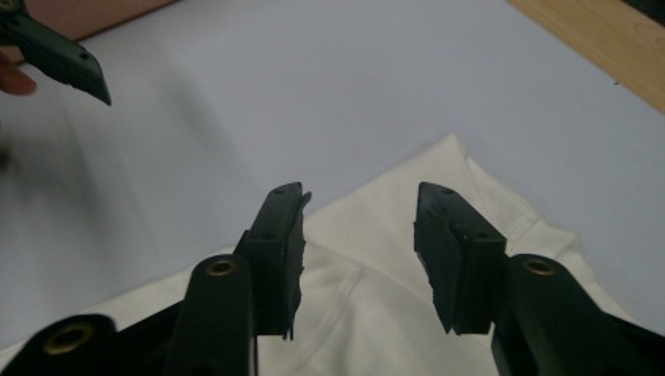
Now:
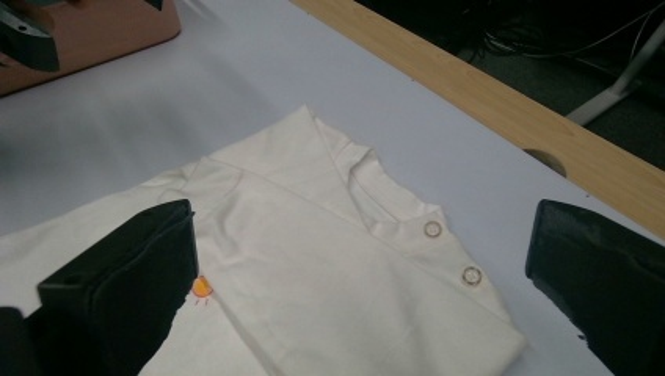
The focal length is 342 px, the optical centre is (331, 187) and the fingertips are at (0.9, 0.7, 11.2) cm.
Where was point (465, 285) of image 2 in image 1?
out of view
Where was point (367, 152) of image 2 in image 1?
[572, 242]
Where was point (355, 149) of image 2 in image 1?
[549, 233]
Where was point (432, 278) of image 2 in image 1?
out of view
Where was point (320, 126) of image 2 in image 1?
[478, 175]
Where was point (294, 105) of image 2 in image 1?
[433, 132]
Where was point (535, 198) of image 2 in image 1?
out of view
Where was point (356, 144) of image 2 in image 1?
[550, 226]
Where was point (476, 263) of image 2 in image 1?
out of view
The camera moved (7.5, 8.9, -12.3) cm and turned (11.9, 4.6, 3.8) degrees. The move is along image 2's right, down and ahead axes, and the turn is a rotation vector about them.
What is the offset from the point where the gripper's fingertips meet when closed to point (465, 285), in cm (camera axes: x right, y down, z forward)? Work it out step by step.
Match in image 1: out of view, so can't triangulate
Estimated depth: about 22.0 cm
Right of the camera = (x - centre x) * depth / focal length = (465 - 331) * 22.0 / 342 = 8.6 cm
Down from the camera = (y - centre y) * depth / focal length = (285 - 187) * 22.0 / 342 = 6.3 cm
From the fingertips = (right, down, depth) - fingertips = (8.6, 6.3, 22.0) - (0.9, 0.7, 11.2) = (7.7, 5.6, 10.8) cm
Would the fingertips close on that exact spot? no
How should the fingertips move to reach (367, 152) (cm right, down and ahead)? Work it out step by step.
Match in image 1: (572, 242)
Lens distortion: small
Without the rotation = (572, 242) rotated by (-11.9, -4.6, -3.8) degrees = (549, 298)
Parallax in x = 549 - 367 = 182 px
Pixels from centre = 549 - 331 = 218 px
Depth = (focal length * move right - pixels from centre * move ahead) / parallax = (342 * 7.5 - 218 * (-12.3)) / 182 = (2565 - (-2681.4)) / 182 = 5246.4 / 182 = 28.8 cm
Right of the camera = (x - centre x) * depth / focal length = (367 - 331) * 28.8 / 342 = 3.0 cm
Down from the camera = (y - centre y) * depth / focal length = (152 - 187) * 28.8 / 342 = -2.9 cm
From the fingertips = (right, down, depth) - fingertips = (3.0, -2.9, 28.8) - (0.9, 0.7, 11.2) = (2.1, -3.6, 17.6) cm
Would the fingertips close on that exact spot? no
